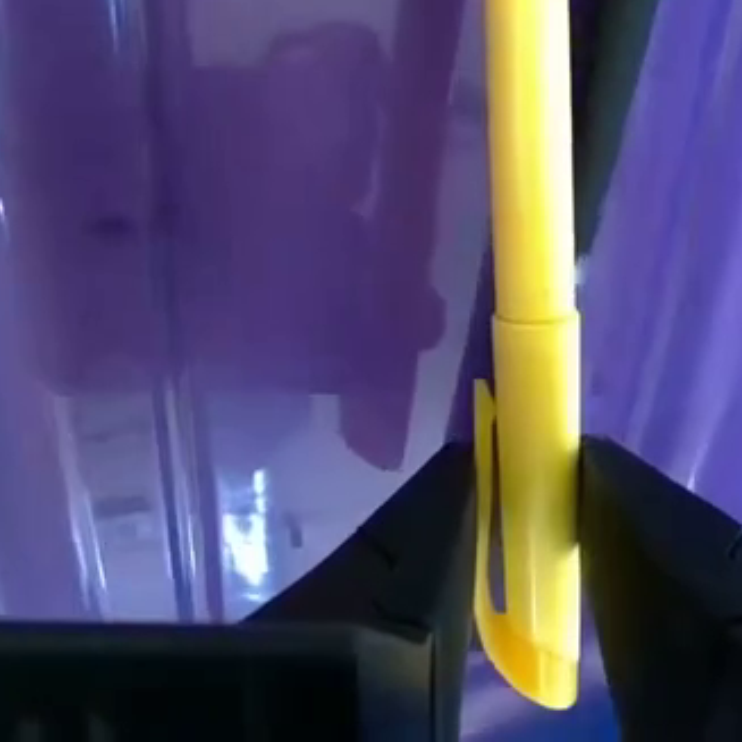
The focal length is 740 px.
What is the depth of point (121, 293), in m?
0.095
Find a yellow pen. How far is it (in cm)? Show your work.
Location: (529, 266)
Edges: (493, 317), (577, 317)
Apparent span = 577 − 493 = 84 px
Actual span ≈ 1.1 cm
Depth = focal length × actual span ÷ apparent span = 740 × 1.1 ÷ 84 = 9.7 cm
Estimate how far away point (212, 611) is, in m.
0.125
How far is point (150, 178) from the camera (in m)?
0.090
